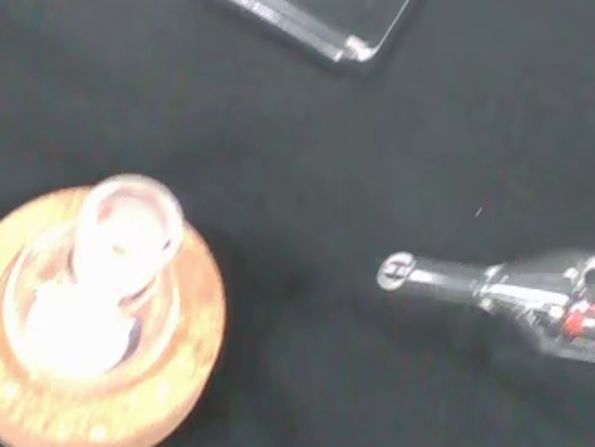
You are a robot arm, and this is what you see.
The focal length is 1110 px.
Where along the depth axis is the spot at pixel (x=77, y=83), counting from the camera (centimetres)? 39.7 centimetres.
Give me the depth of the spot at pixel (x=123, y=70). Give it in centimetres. 40.2 centimetres.
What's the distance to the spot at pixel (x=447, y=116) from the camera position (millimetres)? 424 millimetres.
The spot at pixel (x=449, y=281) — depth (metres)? 0.395 metres.
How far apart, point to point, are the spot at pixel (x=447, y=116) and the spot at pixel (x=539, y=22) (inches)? 2.6 inches.
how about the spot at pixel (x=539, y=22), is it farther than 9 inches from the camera Yes.
